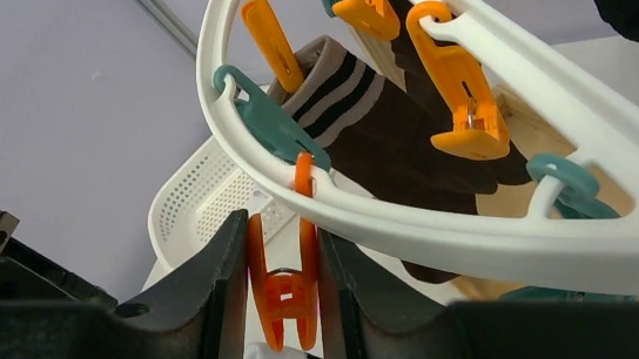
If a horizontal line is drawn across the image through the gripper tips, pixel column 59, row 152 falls above it.
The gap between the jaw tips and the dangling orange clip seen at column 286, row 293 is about 2.3cm.
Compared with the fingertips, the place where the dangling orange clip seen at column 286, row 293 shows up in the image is lower.
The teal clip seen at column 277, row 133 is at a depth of 15.8cm.
